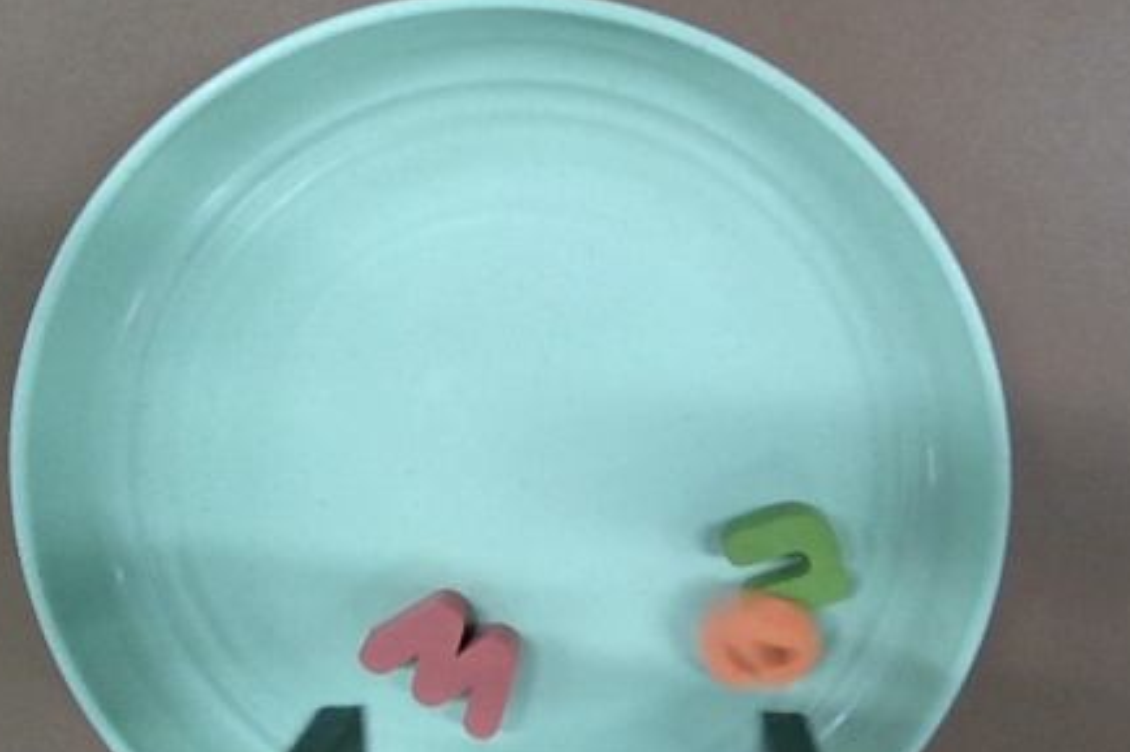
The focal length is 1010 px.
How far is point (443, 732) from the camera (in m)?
0.231
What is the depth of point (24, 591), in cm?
22.9
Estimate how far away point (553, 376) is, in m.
0.214
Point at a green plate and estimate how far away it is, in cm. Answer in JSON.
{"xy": [485, 292], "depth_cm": 21.0}
